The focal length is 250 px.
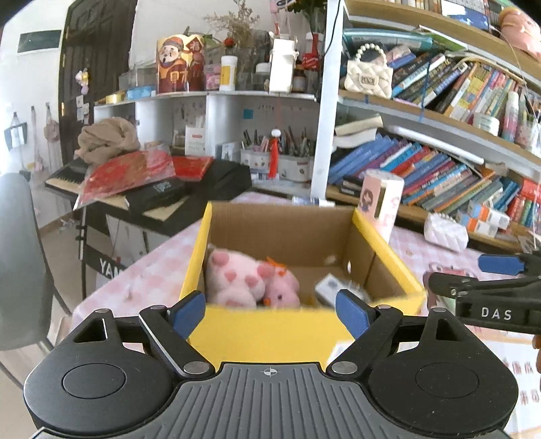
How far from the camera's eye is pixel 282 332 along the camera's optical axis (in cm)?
21.5

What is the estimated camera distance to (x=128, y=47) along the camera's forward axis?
1.009 m

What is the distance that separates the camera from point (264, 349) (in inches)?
8.92

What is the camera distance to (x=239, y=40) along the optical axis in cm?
68.0

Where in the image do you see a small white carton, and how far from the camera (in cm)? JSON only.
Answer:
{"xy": [329, 287], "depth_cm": 31.4}

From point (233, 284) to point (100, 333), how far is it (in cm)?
21.7

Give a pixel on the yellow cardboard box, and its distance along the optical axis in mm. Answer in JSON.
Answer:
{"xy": [270, 332], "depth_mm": 213}

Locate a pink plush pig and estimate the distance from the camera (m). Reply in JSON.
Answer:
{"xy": [233, 278], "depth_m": 0.295}

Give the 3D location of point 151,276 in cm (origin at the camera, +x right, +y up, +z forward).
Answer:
(-20.3, -7.3, 38.5)

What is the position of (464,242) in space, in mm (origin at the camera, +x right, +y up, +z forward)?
(493, -25, 509)

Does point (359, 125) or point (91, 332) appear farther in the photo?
point (359, 125)

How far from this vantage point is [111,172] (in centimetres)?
72.9

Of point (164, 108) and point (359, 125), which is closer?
point (359, 125)

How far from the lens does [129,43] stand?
3.274 feet

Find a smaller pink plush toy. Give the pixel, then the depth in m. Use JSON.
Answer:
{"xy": [284, 287], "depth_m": 0.328}

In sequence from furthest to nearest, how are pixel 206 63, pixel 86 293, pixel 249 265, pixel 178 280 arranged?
pixel 86 293, pixel 206 63, pixel 178 280, pixel 249 265

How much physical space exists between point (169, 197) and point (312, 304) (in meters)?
0.438

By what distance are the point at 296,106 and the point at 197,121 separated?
38.8 cm

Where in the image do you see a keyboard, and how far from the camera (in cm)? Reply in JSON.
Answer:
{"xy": [68, 175], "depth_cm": 80.8}

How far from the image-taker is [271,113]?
3.070ft

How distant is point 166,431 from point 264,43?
936 millimetres

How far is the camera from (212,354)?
0.742 ft
